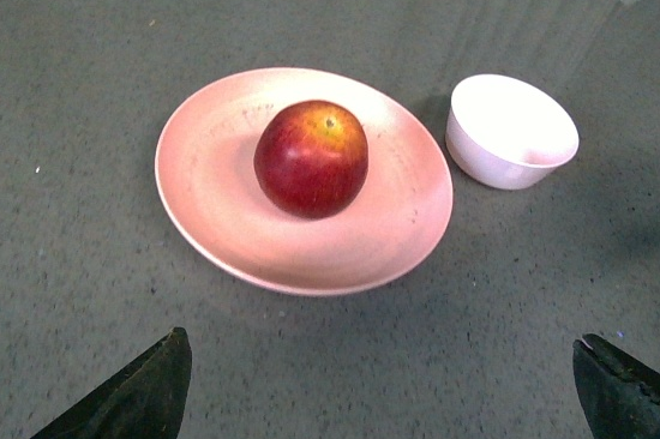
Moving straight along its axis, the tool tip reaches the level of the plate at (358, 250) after 22.7 centimeters.
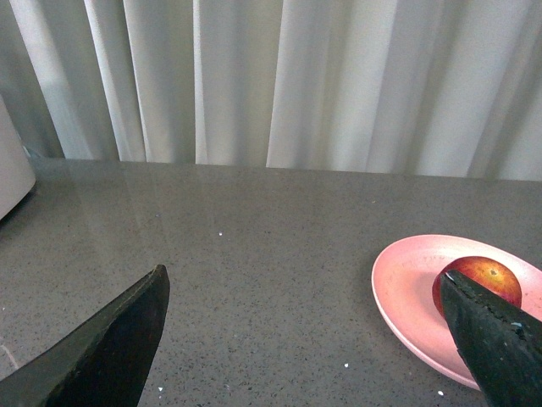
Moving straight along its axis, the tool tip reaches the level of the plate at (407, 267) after 27.5 centimeters.
